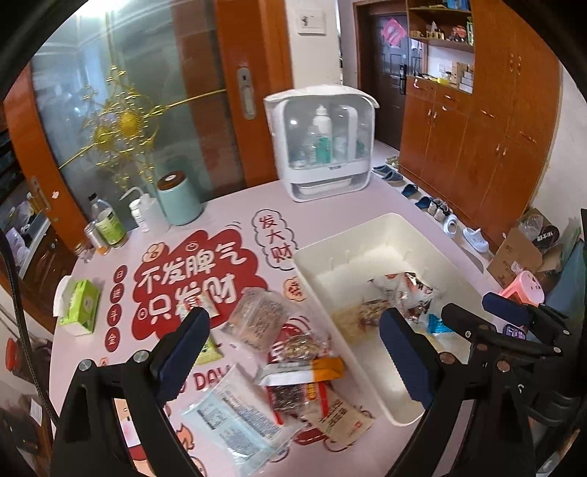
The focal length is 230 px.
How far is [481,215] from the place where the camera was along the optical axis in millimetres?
1309

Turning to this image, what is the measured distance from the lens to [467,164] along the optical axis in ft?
4.225

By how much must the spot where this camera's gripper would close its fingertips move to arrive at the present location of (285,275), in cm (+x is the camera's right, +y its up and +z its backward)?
(-1.2, -1.9, -32.7)

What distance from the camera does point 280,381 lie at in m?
0.284

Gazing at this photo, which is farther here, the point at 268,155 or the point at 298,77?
the point at 268,155

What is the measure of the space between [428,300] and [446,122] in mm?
1777

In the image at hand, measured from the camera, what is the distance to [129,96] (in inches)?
15.37

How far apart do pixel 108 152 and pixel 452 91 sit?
2109mm

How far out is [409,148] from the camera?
72.62 inches

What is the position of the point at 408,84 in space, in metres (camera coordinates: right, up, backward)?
(1.064, 1.491, -1.446)

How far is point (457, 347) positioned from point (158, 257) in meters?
0.709

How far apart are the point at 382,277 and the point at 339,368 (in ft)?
0.591

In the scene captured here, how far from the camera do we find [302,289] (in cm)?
41.6

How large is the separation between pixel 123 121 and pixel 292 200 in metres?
0.565

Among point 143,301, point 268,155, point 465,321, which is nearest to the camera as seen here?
point 465,321

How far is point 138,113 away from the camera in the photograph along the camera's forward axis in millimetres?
436

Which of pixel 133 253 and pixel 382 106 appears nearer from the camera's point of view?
pixel 133 253

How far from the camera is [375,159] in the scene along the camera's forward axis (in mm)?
2397

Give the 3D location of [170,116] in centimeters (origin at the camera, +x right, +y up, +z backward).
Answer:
(-34.5, 37.8, -49.4)

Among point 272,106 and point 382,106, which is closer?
point 272,106

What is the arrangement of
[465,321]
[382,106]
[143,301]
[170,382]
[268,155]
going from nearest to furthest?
[170,382] → [465,321] → [143,301] → [268,155] → [382,106]

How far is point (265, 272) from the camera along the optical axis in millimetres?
467

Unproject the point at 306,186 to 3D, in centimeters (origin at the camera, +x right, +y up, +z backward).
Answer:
(3.8, 16.5, -58.1)

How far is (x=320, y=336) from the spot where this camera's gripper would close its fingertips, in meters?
0.242

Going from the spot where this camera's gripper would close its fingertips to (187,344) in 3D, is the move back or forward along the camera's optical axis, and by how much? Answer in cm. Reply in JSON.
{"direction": "back", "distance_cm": 4.5}

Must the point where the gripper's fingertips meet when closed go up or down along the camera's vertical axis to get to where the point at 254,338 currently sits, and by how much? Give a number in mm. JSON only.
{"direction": "down", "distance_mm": 104}

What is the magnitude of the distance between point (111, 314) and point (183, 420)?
1.066ft
